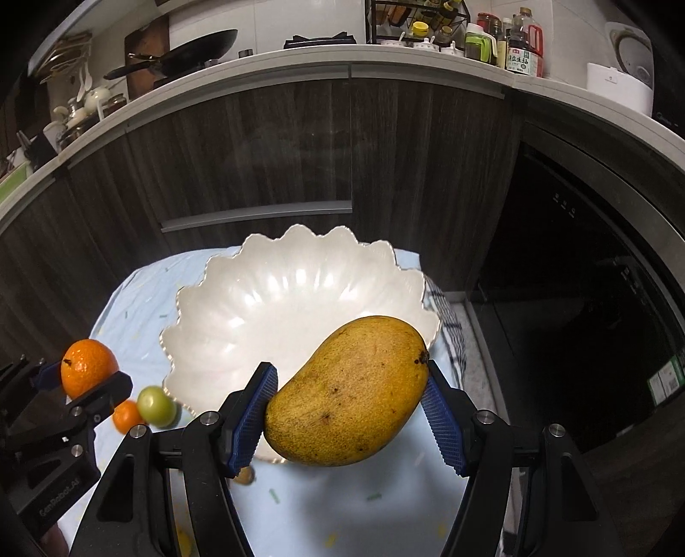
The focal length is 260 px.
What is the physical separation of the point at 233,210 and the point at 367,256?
19.04 inches

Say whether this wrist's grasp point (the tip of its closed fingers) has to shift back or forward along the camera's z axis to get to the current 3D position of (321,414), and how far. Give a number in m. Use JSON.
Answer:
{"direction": "back", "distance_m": 0.044}

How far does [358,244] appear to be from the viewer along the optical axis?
0.327 meters

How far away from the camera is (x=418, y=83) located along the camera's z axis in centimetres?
40.3

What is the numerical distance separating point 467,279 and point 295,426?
863 millimetres

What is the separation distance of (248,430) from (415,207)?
659 millimetres

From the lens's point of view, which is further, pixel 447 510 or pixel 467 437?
pixel 447 510

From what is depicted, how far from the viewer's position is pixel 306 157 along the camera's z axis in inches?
21.21

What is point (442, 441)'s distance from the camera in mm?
79

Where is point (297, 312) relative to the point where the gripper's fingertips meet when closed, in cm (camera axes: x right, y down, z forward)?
(-6.2, -1.6, 19.3)

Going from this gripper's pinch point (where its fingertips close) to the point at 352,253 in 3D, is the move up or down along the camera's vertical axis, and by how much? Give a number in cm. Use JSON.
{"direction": "up", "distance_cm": 9.0}

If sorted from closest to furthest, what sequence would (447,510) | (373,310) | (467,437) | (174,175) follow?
(467,437), (447,510), (373,310), (174,175)

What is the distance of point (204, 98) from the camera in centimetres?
39.9

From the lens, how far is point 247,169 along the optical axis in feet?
1.806

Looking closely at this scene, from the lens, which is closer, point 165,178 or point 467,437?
point 467,437

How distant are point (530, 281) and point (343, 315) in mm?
470

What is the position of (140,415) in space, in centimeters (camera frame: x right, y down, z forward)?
(-23.3, 13.5, 20.7)

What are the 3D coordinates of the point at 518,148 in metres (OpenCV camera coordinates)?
(0.403, -0.346, 0.449)

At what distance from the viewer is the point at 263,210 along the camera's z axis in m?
0.637

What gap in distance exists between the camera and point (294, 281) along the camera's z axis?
34.6cm

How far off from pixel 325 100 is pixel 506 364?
0.787 m

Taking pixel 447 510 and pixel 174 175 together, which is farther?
pixel 174 175

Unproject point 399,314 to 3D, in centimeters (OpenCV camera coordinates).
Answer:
(5.8, 2.0, 28.4)

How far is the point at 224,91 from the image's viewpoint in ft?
1.296

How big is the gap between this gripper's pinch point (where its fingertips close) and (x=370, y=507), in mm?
154

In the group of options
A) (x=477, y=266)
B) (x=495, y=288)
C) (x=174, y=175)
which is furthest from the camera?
(x=477, y=266)

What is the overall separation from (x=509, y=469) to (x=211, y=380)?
0.274m
